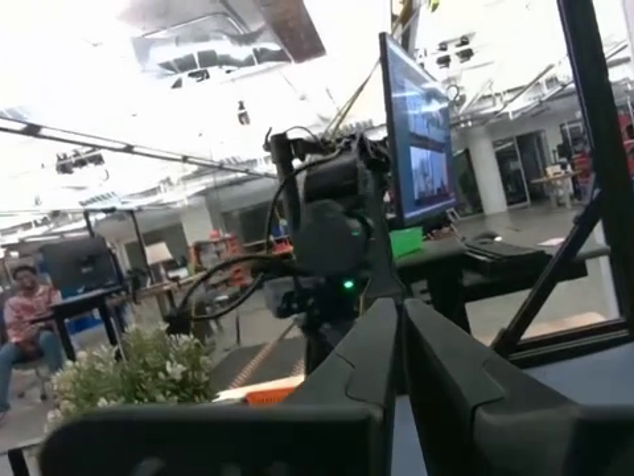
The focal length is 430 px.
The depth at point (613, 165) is 0.58 m.
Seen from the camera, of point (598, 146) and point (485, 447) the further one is point (598, 146).
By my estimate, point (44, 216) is 4.68 m from the camera.
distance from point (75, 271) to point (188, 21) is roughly 2.29 m
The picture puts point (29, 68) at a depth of 3.52 m.
